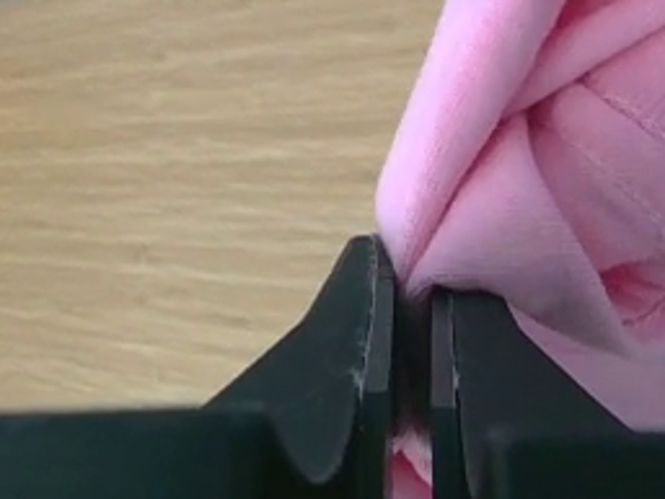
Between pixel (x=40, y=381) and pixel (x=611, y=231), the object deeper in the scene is pixel (x=40, y=381).
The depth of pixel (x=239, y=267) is 0.528 m.
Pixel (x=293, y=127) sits 0.497 m from the camera.
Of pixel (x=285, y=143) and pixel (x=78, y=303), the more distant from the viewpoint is pixel (x=78, y=303).
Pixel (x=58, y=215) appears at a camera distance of 0.643 m.
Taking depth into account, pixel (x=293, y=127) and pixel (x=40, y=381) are 0.269 m apart.
